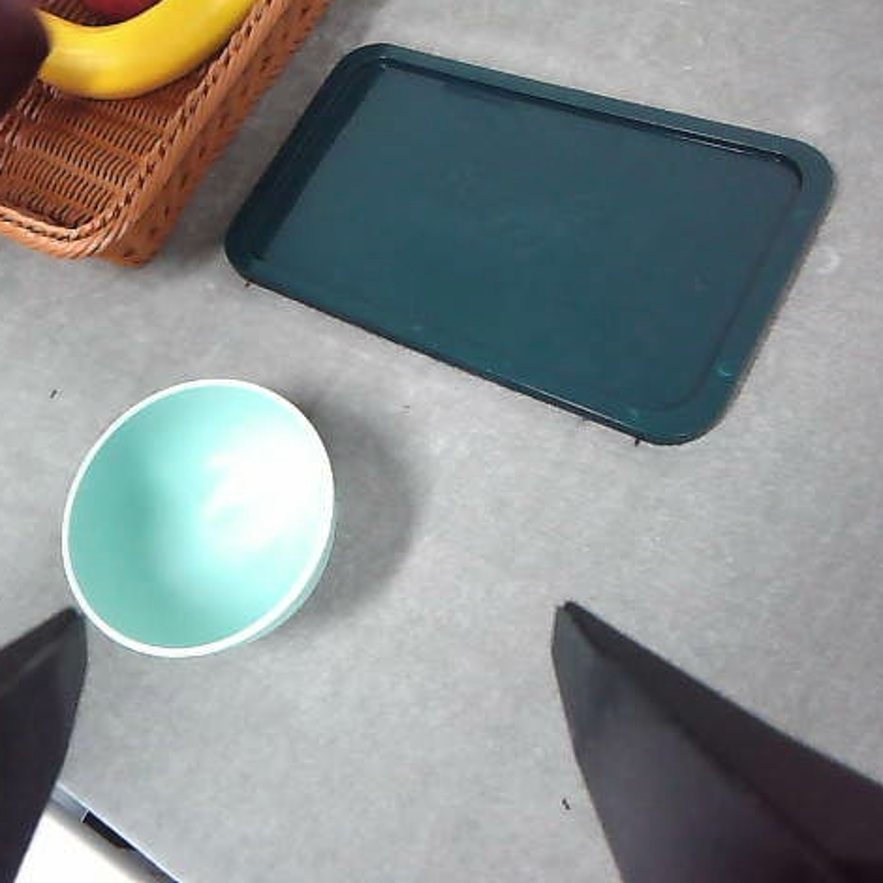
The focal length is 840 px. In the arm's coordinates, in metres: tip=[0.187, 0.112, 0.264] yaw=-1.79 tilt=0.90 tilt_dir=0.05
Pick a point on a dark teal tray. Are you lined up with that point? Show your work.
Dark teal tray: at (530, 233)
Spot straight below the gripper: (511, 787)
Gap right in the picture ≈ 0.035 m
Gap up in the picture ≈ 0.249 m
Picture right, in the arm's axes = (cos(yaw), sin(yaw)) = (cos(-1.79), sin(-1.79)) = (-0.217, -0.976)
Picture up, in the arm's axes = (-sin(yaw), cos(yaw)) = (0.976, -0.217)
Move = gap right * picture right + gap up * picture up = 0.035 * (-0.217, -0.976) + 0.249 * (0.976, -0.217) = (0.235, -0.088) m
Target = tip + move = (0.187, 0.112) + (0.235, -0.088) = (0.422, 0.024) m
Distance to move = sqrt(0.235^2 + (-0.088)^2) = 0.251 m
Lined up (within 0.02 m)? 0.251 >= 0.02, so no
